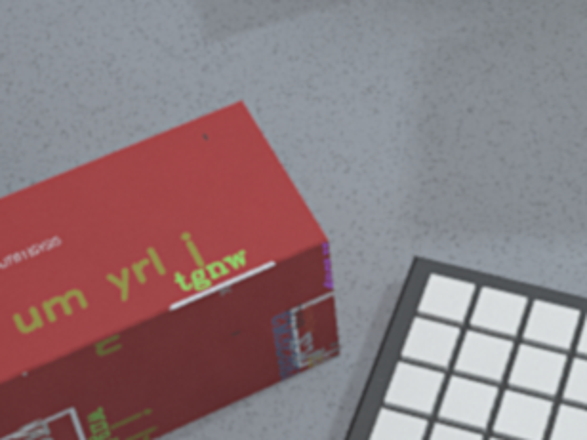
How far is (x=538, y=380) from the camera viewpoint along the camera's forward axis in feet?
1.851

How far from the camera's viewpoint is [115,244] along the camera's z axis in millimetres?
544

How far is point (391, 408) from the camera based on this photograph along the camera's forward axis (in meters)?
0.566

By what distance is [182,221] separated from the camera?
54.7 centimetres

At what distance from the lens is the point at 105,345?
0.527 metres

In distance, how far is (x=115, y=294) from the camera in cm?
53.2
